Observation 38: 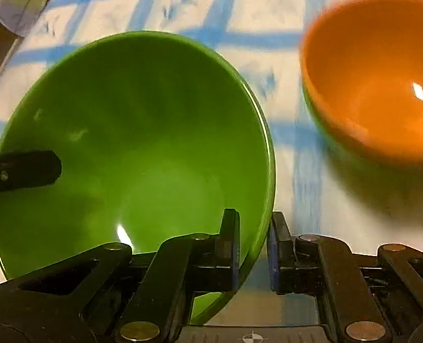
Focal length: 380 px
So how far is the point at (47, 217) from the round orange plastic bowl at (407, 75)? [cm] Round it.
about 29 centimeters

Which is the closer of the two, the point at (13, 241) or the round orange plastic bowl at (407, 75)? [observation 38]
the point at (13, 241)

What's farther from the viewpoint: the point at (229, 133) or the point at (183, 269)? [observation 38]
the point at (229, 133)

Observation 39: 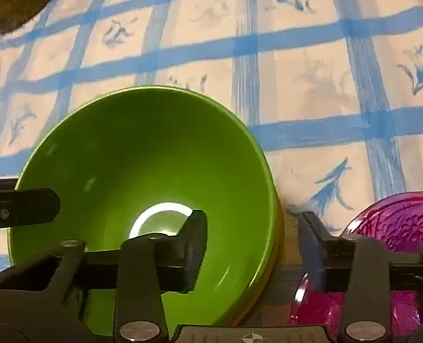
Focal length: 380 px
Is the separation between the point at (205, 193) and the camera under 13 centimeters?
no

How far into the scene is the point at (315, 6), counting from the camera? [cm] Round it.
about 37 centimeters

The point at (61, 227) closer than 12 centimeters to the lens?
no

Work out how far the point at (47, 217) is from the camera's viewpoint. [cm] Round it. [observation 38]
about 19 centimeters

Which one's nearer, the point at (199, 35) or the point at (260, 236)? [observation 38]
the point at (260, 236)

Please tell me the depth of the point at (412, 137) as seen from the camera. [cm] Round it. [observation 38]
about 27 centimeters

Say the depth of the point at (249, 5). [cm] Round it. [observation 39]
about 40 centimeters

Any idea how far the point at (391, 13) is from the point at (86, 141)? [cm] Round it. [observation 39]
about 32 centimeters

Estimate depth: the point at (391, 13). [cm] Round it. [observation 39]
about 34 centimeters

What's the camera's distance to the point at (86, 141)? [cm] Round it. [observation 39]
about 20 centimeters

